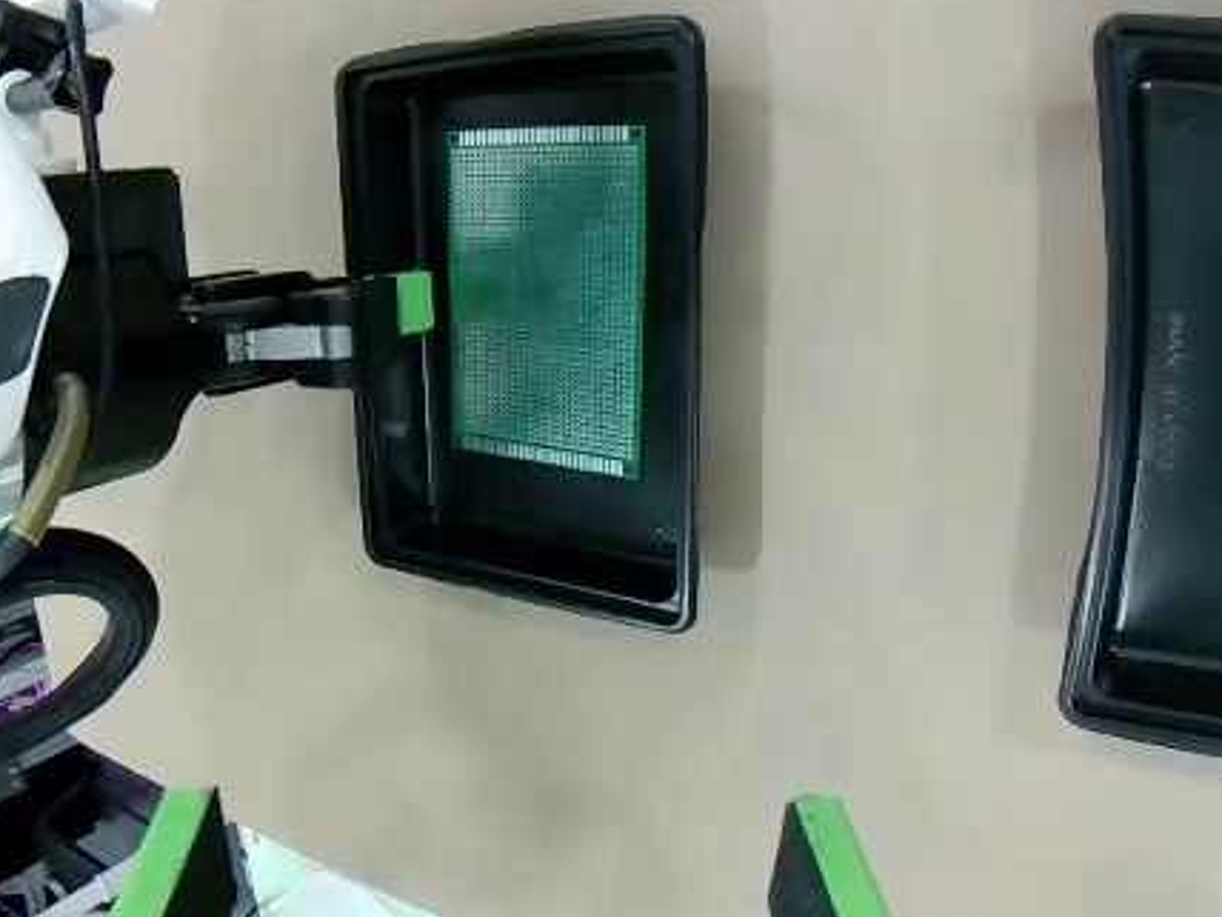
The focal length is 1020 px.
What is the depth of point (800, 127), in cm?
28.2
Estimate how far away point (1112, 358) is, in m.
0.219
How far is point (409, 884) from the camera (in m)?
0.494
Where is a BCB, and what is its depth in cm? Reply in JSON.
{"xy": [549, 292], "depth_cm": 34.9}
